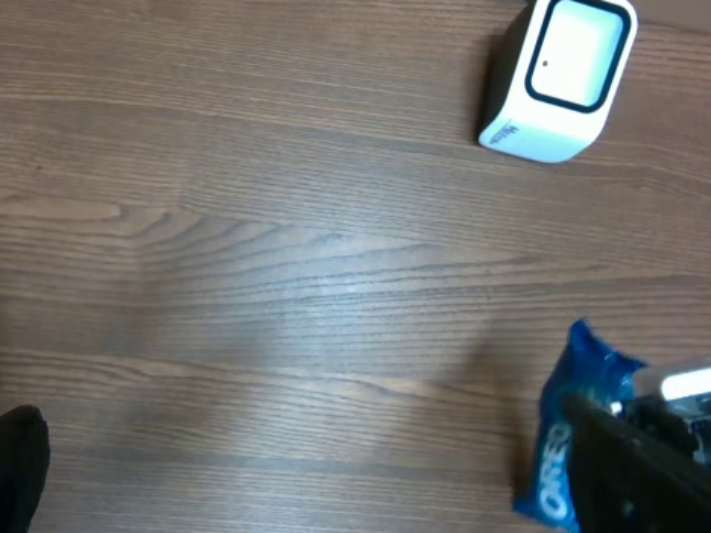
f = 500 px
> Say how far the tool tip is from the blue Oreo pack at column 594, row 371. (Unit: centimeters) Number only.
30.6
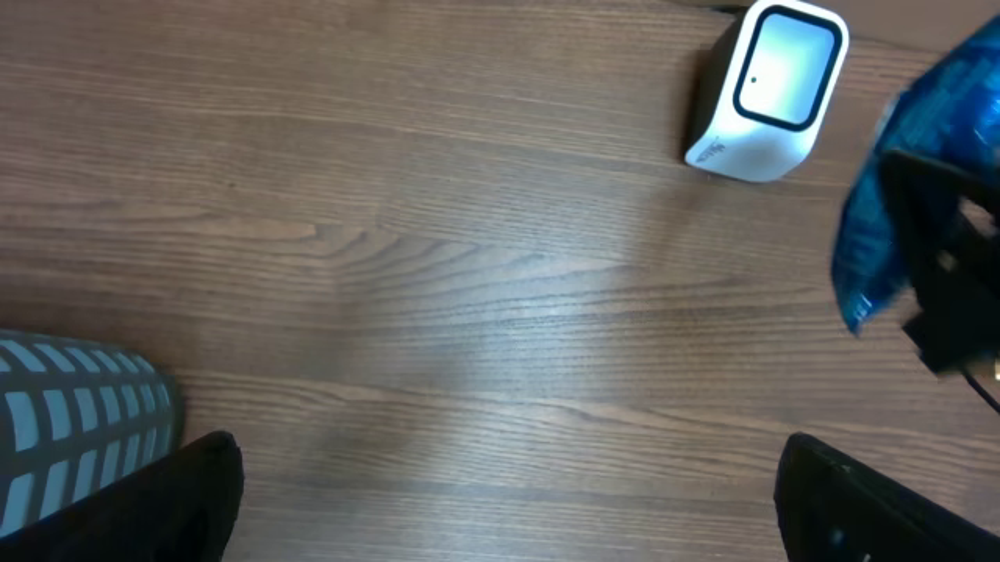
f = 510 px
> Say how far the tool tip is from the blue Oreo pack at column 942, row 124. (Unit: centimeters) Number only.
27.5
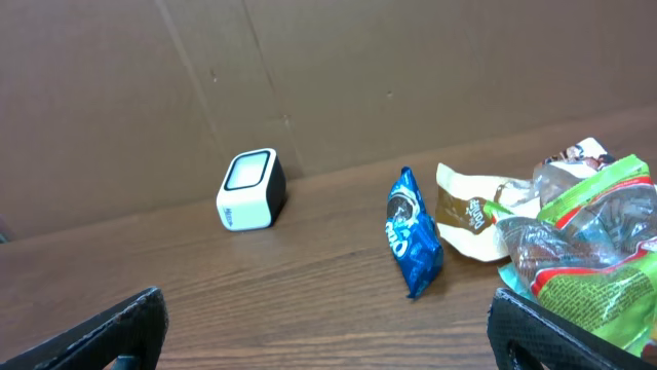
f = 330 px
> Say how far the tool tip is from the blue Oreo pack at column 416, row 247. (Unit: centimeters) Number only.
24.7
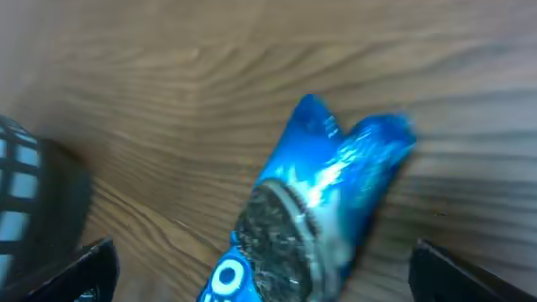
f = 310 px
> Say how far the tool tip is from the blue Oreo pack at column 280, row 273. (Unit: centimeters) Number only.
1.5
